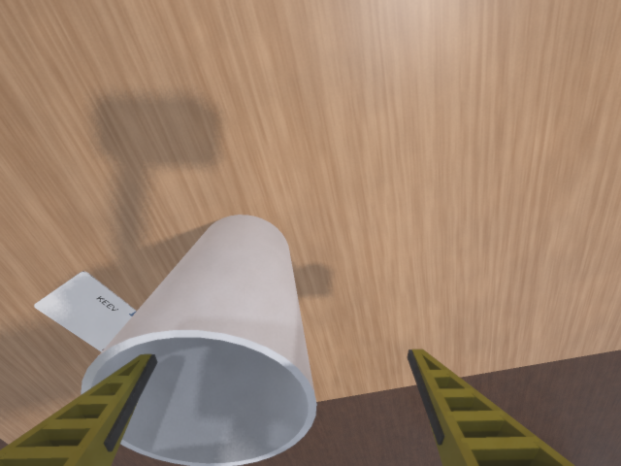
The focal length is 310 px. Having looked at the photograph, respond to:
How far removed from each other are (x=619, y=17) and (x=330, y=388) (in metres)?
0.298

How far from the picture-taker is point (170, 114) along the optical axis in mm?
157

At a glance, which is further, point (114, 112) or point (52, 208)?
point (52, 208)

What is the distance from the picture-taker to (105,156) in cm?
16.7

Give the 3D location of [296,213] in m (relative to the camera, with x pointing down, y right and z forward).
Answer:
(-0.012, -0.009, 0.187)

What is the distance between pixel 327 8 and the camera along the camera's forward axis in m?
0.138

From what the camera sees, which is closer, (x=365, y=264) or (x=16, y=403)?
(x=365, y=264)

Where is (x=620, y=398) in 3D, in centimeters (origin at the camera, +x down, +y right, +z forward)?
(88.3, 165.4, 165.1)

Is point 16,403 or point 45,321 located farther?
point 16,403

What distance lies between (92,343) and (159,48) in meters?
0.214

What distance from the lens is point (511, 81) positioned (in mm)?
155

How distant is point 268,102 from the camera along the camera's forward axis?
0.512 feet

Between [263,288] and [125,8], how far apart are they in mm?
136

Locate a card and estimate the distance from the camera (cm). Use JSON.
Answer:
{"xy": [87, 310], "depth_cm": 21.8}

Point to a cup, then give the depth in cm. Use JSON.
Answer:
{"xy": [212, 378], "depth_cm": 15.9}

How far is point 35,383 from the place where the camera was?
257 mm

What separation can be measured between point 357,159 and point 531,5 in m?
0.101

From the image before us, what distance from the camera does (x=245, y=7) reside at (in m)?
0.137

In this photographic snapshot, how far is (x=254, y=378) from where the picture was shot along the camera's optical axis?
158mm
